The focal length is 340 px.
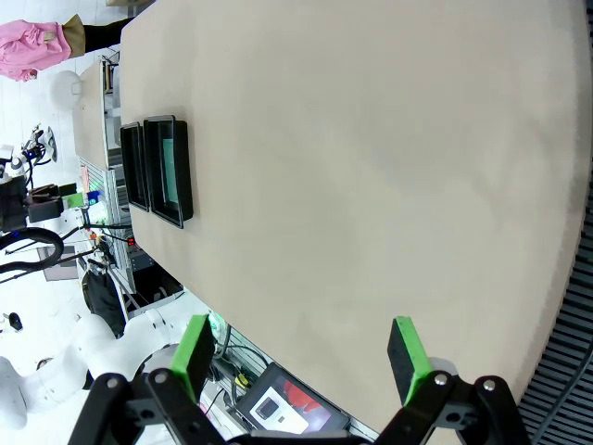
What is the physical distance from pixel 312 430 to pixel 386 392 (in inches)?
14.46

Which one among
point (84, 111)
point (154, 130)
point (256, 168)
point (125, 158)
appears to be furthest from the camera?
point (84, 111)

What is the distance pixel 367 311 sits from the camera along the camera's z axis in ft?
1.09

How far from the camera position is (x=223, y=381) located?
1039 millimetres

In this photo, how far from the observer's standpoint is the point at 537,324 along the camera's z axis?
205mm

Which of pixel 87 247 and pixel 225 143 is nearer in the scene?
pixel 225 143

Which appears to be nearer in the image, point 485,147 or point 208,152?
point 485,147

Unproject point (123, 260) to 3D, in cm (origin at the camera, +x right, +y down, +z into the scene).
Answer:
(-103.0, 16.8, 178.6)

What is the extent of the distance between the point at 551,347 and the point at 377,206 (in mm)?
193

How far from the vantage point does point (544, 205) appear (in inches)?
7.37

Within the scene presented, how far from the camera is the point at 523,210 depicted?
0.655 ft

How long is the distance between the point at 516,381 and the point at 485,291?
93mm

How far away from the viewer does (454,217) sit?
0.24m

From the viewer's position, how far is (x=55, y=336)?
240.6 centimetres

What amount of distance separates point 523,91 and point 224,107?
35.7 cm

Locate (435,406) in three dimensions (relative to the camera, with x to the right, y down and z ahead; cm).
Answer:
(3.9, 5.0, 7.9)

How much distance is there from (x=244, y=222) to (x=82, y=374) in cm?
64.0

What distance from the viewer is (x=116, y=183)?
161.9cm

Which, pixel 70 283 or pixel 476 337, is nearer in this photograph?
pixel 476 337

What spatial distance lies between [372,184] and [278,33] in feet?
0.64

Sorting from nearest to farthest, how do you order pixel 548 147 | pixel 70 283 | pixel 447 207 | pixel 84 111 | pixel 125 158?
pixel 548 147
pixel 447 207
pixel 125 158
pixel 84 111
pixel 70 283

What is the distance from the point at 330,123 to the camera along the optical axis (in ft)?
1.00

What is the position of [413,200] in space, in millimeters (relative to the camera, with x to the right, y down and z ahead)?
(98, -26, 265)
